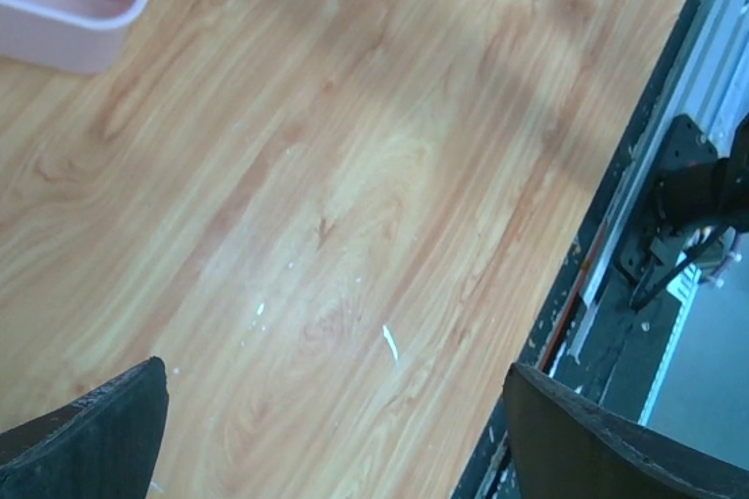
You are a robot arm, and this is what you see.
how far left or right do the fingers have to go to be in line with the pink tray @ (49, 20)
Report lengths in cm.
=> Left: 14.6 cm
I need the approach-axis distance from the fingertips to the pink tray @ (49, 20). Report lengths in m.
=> 0.214 m
